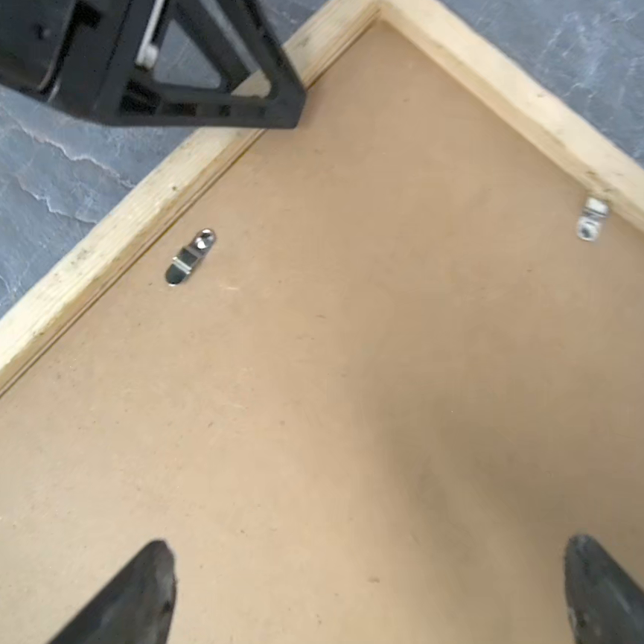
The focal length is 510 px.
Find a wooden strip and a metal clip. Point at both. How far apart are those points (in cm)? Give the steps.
Wooden strip: at (555, 129), depth ≈ 20.0 cm
Metal clip: at (183, 262), depth ≈ 19.7 cm
Offset in the image plane ≈ 15.4 cm
Depth offset = 20.0 − 19.7 = 0.3 cm
Distance = √(offset in the image plane² + depth offset²) = √(15.4² + 0.3²) = 15.4 cm
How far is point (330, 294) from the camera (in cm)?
19.5
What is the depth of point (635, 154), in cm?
21.1
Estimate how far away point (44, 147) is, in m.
0.212
